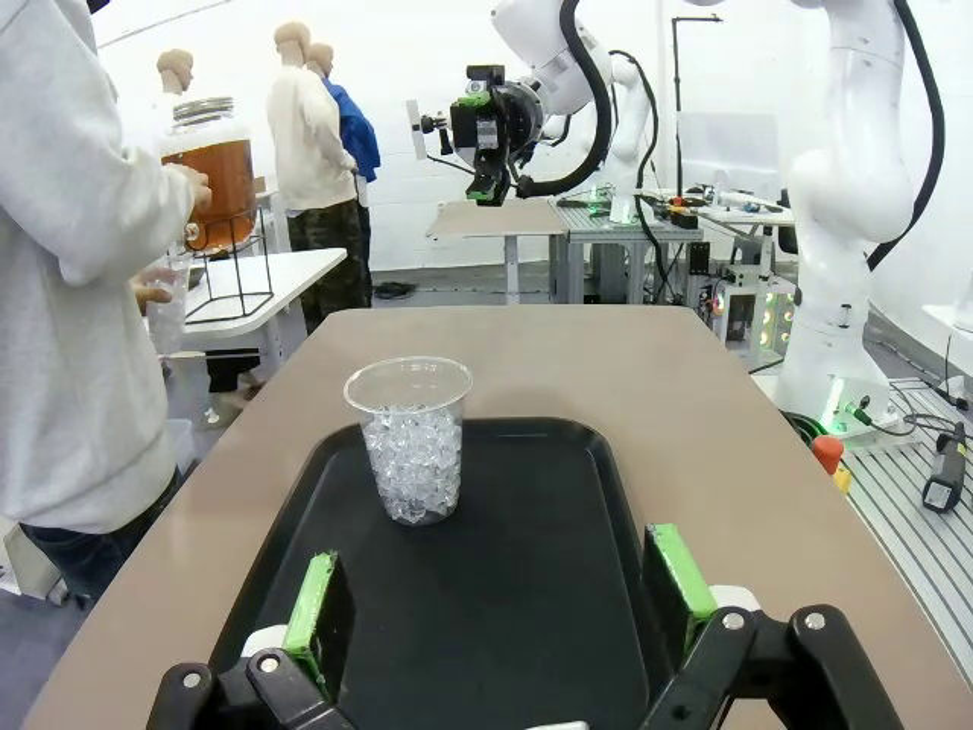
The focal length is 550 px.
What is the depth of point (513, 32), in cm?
59.2
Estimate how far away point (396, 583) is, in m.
0.353
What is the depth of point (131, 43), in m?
3.131
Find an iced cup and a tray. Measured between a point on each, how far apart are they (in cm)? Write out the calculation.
Iced cup: at (406, 455), depth ≈ 37.7 cm
Tray: at (517, 595), depth ≈ 34.3 cm
Gap across the image ≈ 11.7 cm
Depth gap = 37.7 − 34.3 = 3.4 cm
Distance = √(gap across the image² + depth gap²) = √(11.7² + 3.4²) = 12.2 cm
